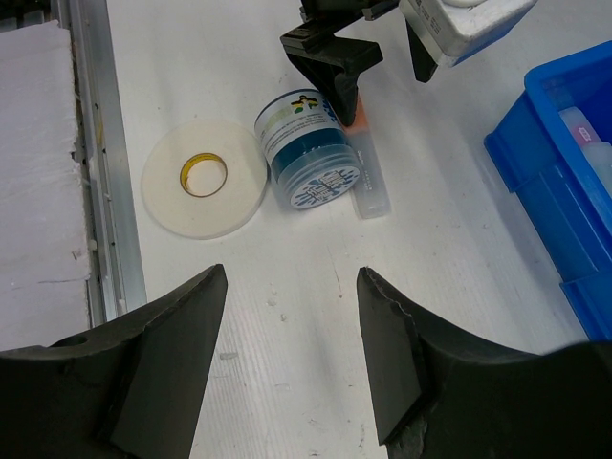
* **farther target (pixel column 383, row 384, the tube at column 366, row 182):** the tube at column 366, row 182
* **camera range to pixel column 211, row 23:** 37.8 cm
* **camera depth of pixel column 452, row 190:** 31.6 cm
